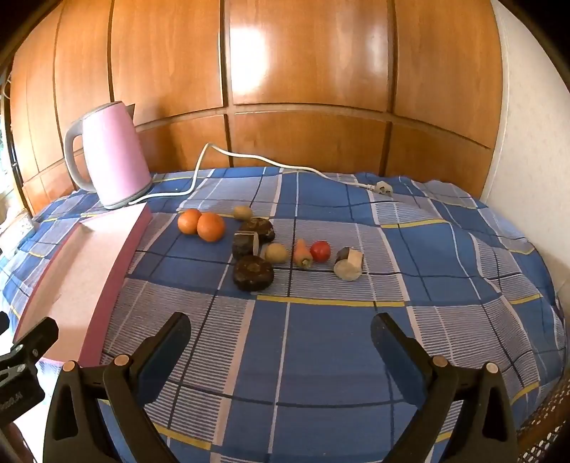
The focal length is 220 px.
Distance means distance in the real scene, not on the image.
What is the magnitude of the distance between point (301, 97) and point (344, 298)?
439 mm

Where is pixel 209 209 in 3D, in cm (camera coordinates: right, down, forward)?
(-12.5, -6.8, 36.7)

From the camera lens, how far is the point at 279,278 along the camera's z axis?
0.819 ft

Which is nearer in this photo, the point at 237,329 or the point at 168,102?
the point at 237,329

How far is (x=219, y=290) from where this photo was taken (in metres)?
0.23

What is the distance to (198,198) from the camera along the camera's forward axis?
1.304 feet

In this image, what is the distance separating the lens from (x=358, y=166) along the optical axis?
0.50m

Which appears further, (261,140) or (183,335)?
(261,140)

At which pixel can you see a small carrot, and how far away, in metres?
(302, 253), 0.258 metres

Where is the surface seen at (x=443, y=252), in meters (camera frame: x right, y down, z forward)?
(0.257, 0.006, 0.276)

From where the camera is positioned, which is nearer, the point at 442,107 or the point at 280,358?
the point at 280,358

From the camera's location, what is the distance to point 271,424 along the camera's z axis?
0.407 ft

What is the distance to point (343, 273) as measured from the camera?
240 millimetres

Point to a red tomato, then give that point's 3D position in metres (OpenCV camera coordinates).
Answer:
(320, 250), at (0.047, 0.002, 0.261)

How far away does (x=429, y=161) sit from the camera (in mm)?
454

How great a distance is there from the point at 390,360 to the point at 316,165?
507 mm

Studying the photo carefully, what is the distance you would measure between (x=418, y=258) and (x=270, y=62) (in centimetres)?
49.1

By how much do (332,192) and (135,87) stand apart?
2.009 feet

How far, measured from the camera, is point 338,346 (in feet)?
0.59
